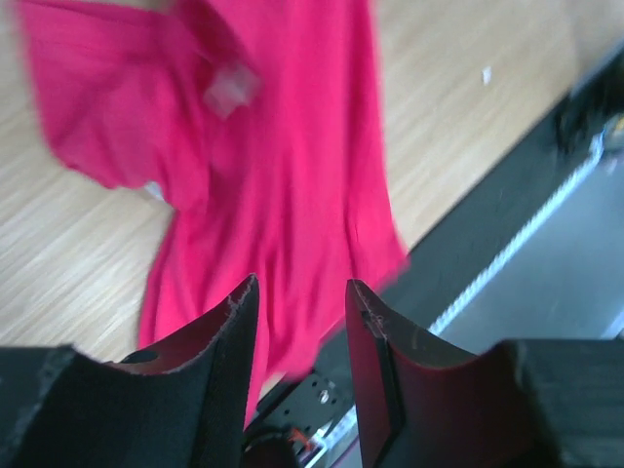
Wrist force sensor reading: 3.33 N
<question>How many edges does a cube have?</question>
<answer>Twelve edges</answer>
<question>Range to the spot at pixel <421, 128> (inches)?</question>
<answer>15.1 in.</answer>
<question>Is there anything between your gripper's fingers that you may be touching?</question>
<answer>Part of the cloth is between or just beyond my fingers, but I can't tell from this photo whether I'm touching it.</answer>
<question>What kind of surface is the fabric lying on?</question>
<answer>It is lying on a pale, light-brown surface that looks like wood.</answer>
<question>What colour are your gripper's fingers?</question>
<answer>My gripper's fingers are black.</answer>
<question>How far does the camera sit from the shirt located at <283, 145> (inches)?</question>
<answer>11.9 in.</answer>
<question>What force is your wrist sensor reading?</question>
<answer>My wrist force sensor is reading 3.33 N.</answer>
